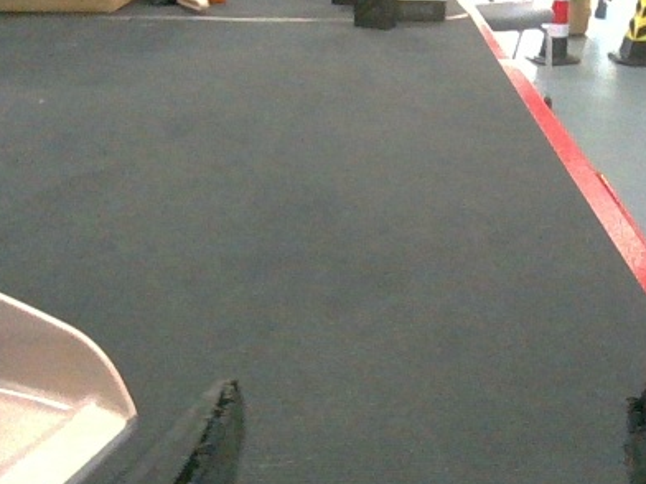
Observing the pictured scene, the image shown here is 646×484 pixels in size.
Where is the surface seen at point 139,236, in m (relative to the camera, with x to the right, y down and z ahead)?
(-0.163, -0.005, 0.602)

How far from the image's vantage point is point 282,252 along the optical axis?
0.573m

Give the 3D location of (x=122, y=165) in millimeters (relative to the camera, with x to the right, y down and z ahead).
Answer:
(-220, -84, 744)

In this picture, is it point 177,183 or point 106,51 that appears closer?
point 177,183

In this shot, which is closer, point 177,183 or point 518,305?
point 518,305

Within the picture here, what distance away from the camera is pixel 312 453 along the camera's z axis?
37.2cm

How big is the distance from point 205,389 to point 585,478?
0.233 meters

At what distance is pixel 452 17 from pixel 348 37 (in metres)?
0.261

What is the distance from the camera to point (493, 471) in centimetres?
35.4

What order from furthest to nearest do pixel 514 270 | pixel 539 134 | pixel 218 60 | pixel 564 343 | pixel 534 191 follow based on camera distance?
pixel 218 60
pixel 539 134
pixel 534 191
pixel 514 270
pixel 564 343

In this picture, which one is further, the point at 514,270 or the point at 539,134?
the point at 539,134

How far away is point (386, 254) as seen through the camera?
56.7cm

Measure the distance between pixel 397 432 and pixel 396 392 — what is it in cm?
3.3

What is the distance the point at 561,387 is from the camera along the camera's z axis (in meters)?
0.413

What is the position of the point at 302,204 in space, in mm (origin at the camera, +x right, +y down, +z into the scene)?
(-20, -36, 656)

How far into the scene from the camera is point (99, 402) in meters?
0.262

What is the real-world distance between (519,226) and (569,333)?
0.166 m

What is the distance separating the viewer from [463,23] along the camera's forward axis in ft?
4.249

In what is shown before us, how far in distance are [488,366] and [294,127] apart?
0.491 meters

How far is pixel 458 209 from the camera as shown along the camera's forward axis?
642mm

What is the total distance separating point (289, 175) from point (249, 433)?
37.9cm

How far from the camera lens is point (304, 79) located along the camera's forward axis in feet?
3.304

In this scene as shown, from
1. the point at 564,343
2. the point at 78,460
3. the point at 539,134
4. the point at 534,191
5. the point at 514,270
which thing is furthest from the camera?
the point at 539,134
